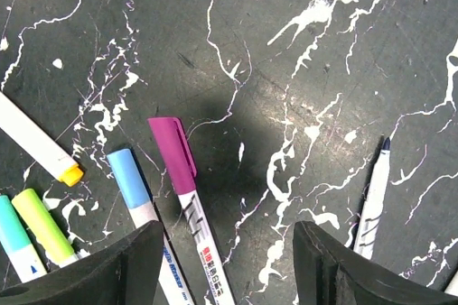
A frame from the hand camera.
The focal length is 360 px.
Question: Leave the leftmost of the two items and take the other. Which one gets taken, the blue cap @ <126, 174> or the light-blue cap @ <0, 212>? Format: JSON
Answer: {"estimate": "the blue cap"}

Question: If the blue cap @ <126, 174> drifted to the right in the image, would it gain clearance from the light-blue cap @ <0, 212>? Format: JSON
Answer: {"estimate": "yes"}

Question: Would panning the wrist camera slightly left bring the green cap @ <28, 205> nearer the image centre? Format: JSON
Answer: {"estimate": "yes"}

